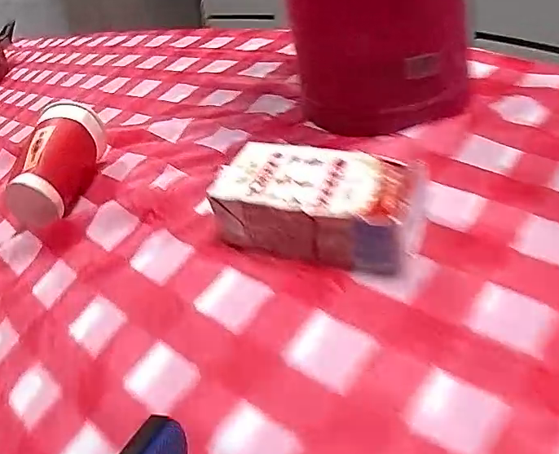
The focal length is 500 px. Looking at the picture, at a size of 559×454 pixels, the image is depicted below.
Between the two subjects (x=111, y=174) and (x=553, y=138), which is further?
(x=111, y=174)

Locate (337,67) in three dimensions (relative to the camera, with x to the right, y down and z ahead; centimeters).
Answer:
(3.5, -10.6, 31.8)

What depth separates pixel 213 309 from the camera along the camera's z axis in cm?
25.6

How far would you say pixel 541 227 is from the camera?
0.783 feet

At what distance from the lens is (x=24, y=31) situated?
240.2 centimetres

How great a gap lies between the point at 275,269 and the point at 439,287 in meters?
0.09

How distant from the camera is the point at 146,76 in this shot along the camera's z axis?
0.55 meters

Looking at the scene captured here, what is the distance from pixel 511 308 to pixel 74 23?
9.630 feet

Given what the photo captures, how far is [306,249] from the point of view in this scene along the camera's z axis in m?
0.26

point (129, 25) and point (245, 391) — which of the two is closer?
point (245, 391)

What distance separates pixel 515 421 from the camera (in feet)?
0.55

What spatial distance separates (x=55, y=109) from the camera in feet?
1.21

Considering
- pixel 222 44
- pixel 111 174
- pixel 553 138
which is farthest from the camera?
pixel 222 44

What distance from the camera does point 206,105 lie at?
17.13 inches

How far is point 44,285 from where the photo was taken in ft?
1.02

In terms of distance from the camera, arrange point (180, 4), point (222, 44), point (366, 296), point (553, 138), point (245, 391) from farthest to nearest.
point (180, 4) → point (222, 44) → point (553, 138) → point (366, 296) → point (245, 391)

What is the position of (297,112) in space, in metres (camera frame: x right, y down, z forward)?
(0.012, -0.090, 0.386)

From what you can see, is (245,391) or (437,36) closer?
(245,391)

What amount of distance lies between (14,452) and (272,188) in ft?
0.66

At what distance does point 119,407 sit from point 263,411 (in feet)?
0.25

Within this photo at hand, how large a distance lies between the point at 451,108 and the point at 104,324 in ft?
0.86

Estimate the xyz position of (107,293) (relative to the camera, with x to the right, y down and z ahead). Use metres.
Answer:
(-0.105, 0.037, 0.288)

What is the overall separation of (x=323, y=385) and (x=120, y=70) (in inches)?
20.61
